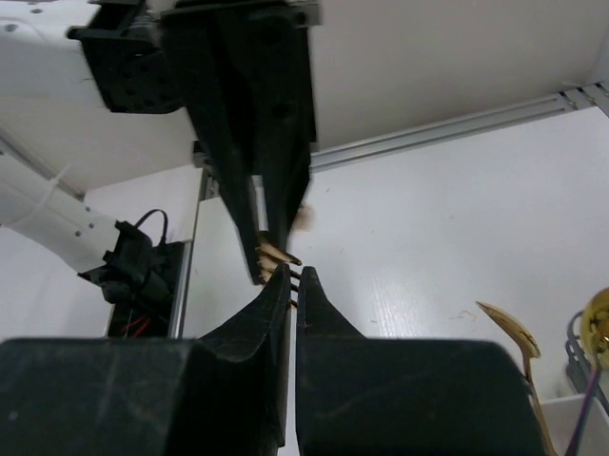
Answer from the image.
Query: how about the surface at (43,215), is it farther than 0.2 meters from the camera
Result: yes
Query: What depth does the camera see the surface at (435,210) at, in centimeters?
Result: 55.8 centimeters
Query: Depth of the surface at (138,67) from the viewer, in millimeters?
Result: 236 millimeters
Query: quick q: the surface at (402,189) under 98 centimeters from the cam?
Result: yes
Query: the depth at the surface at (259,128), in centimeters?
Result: 17.4 centimeters
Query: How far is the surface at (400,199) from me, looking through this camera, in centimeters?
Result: 58.4 centimeters
